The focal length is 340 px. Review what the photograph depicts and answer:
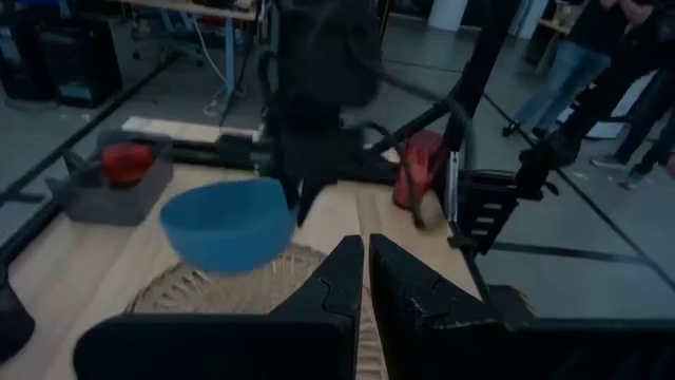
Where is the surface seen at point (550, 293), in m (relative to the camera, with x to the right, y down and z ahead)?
(1.098, 0.526, 1.769)

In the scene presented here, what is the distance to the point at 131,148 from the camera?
0.65m

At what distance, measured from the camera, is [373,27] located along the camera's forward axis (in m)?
0.26

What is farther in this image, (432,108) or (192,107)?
(192,107)

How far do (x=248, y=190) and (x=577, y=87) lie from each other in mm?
3277

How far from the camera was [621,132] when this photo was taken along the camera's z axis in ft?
11.52

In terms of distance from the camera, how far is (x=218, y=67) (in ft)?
11.74

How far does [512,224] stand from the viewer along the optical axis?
2.21 meters

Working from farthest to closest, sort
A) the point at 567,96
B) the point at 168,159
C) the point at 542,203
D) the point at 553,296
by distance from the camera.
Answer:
the point at 567,96 > the point at 542,203 > the point at 553,296 > the point at 168,159

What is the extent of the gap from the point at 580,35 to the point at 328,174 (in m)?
3.15

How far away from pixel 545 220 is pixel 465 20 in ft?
16.37

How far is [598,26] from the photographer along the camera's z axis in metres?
2.47

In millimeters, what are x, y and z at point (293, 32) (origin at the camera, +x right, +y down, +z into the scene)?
(-37, -129, 272)

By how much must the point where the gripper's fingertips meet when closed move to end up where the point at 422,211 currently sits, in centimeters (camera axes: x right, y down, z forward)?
(17.1, 2.1, 64.3)

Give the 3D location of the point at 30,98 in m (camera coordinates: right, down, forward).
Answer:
(-2.374, -0.725, 2.592)

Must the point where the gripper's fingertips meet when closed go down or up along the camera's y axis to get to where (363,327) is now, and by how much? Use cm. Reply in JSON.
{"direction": "down", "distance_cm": 17.9}

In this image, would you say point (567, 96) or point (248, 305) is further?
point (567, 96)

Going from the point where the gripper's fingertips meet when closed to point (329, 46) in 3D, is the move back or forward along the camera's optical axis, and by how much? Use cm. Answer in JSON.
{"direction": "forward", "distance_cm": 13.9}

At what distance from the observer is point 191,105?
2.96 m

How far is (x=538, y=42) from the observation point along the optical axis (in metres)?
4.91

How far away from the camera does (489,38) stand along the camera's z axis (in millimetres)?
617

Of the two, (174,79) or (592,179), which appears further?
(174,79)

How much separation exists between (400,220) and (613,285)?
1.89m

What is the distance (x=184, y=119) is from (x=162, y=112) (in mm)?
210

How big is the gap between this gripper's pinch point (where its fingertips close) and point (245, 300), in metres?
0.44

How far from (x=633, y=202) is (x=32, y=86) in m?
4.72

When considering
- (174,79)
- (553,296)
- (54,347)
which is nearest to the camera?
(54,347)
